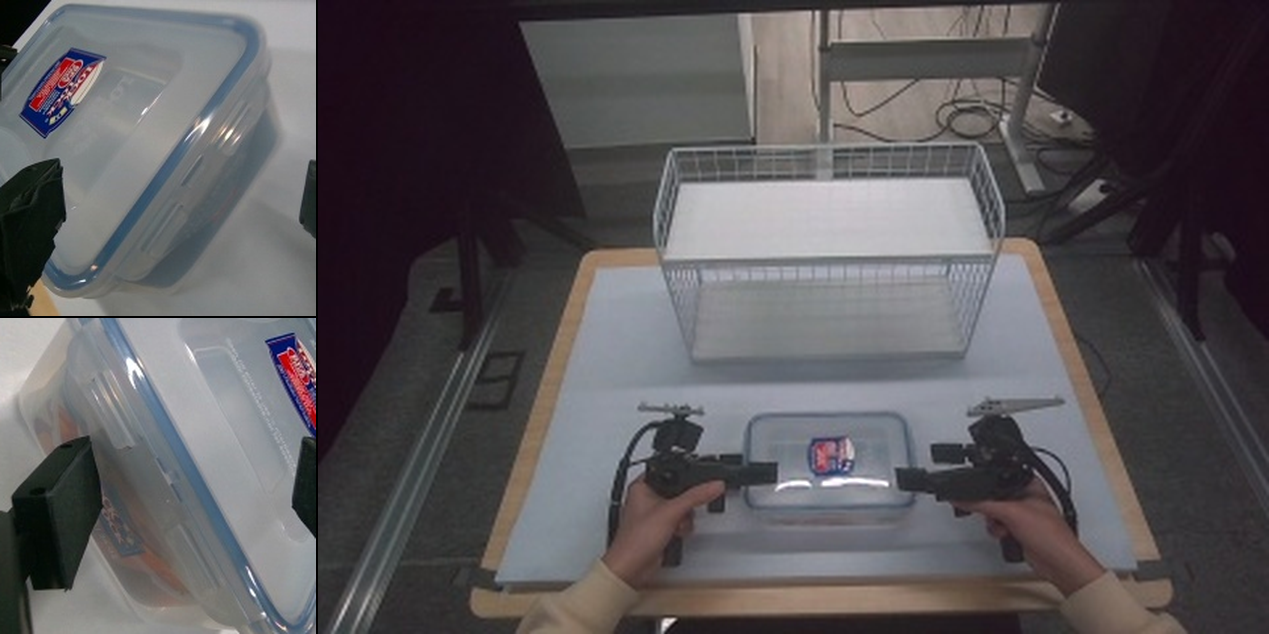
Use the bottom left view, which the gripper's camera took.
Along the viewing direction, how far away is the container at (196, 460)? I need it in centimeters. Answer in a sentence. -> The container at (196, 460) appears at a camera distance of 8.4 centimetres.
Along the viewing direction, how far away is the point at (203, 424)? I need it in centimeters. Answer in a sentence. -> The point at (203, 424) appears at a camera distance of 9.3 centimetres.
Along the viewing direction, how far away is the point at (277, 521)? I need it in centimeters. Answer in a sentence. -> The point at (277, 521) appears at a camera distance of 9.7 centimetres.
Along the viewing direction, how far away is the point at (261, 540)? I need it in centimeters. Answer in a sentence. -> The point at (261, 540) appears at a camera distance of 9.6 centimetres.
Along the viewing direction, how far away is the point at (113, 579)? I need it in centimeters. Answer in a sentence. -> The point at (113, 579) appears at a camera distance of 13.5 centimetres.
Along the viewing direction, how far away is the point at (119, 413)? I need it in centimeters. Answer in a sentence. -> The point at (119, 413) appears at a camera distance of 8.4 centimetres.
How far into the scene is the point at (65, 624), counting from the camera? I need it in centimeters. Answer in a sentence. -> Along the camera's viewing axis, the point at (65, 624) is 11.7 centimetres out.
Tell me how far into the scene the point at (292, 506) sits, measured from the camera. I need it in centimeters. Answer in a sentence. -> Measured from the camera, the point at (292, 506) is 10.1 centimetres away.
